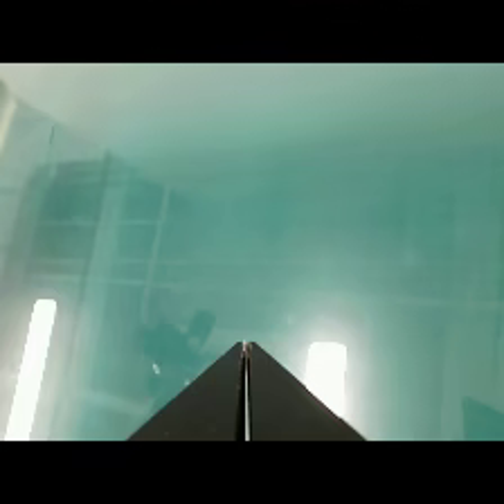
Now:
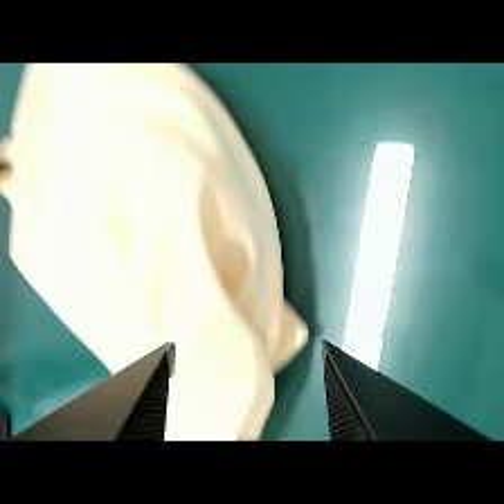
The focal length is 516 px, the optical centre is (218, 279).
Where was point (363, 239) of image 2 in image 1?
hidden
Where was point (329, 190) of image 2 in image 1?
hidden
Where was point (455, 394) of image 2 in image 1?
out of view
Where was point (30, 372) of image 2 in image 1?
out of view
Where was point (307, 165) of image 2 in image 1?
hidden
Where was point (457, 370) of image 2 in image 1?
out of view
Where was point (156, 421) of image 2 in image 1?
on the gripper
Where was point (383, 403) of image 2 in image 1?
on the gripper
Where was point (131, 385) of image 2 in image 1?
on the gripper
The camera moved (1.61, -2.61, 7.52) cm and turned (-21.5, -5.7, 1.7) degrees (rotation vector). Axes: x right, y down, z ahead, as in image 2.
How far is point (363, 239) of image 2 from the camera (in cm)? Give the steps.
Same point in image 1: hidden, so can't triangulate
Depth ≈ 31.1 cm
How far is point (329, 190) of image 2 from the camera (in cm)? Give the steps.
Same point in image 1: hidden, so can't triangulate
Depth ≈ 32.4 cm
